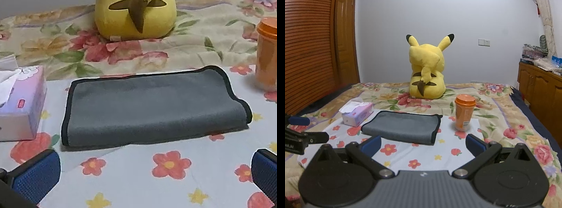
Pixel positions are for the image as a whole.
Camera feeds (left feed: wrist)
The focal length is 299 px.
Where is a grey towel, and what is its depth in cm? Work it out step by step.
Position in the image: (155, 107)
Edge pixels: (64, 117), (240, 99)
Size in the image = sqrt((240 - 64)^2 + (117 - 99)^2) = 177 px
Physical size: about 31.1 cm
Distance = focal length * physical size / size in the image = 299 * 31.1 / 177 = 52.5 cm
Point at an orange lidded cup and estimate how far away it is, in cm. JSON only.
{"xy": [274, 54], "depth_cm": 53.9}
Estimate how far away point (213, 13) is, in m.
1.013
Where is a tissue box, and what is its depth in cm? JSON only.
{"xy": [11, 104], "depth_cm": 43.0}
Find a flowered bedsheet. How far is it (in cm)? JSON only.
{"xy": [175, 191], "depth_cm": 37.3}
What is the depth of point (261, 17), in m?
1.032
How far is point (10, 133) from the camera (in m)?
0.434
